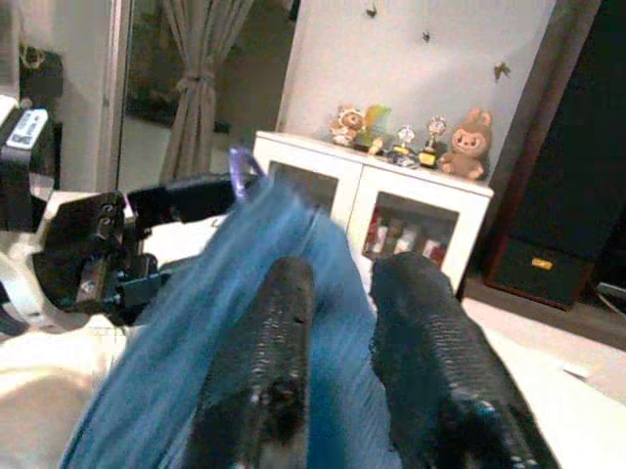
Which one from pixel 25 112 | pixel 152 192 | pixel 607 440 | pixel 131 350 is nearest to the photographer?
pixel 131 350

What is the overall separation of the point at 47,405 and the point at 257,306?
29.3cm

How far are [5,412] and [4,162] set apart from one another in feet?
0.66

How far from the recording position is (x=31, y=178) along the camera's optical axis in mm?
167

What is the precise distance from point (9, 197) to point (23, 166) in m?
0.02

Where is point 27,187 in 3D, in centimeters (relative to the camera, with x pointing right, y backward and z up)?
(-12.1, -16.6, 1.8)

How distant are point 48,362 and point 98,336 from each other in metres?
0.04

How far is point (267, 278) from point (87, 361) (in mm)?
301

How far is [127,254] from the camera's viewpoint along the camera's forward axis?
0.22 metres

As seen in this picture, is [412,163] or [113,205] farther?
[412,163]

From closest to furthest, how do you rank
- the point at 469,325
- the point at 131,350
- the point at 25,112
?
the point at 469,325 < the point at 131,350 < the point at 25,112

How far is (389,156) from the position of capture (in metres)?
1.18

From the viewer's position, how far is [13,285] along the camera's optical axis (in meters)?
0.18

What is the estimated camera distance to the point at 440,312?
7.1cm

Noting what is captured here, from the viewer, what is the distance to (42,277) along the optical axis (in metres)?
0.19

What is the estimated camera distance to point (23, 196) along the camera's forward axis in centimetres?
16.8

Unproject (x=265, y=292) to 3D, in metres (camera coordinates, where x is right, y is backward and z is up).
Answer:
(-0.010, -0.078, -0.012)

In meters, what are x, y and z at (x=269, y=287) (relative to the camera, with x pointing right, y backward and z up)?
(-0.009, -0.079, -0.012)

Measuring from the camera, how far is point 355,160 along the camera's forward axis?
3.773ft

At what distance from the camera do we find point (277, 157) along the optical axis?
1229mm

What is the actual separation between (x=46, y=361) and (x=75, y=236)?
0.551 ft

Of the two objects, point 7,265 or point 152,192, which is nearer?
point 7,265

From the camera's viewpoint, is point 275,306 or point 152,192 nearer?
point 275,306
